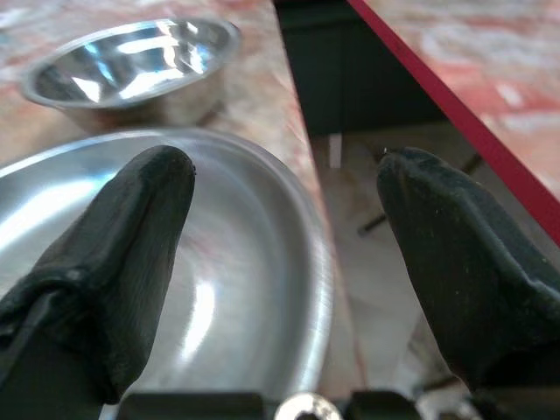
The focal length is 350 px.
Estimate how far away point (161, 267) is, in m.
0.077
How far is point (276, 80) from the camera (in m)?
0.293
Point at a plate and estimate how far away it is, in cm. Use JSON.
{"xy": [246, 319], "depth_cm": 13.9}
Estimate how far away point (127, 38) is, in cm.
27.8
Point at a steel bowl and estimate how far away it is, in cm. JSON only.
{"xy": [154, 72], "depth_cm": 28.0}
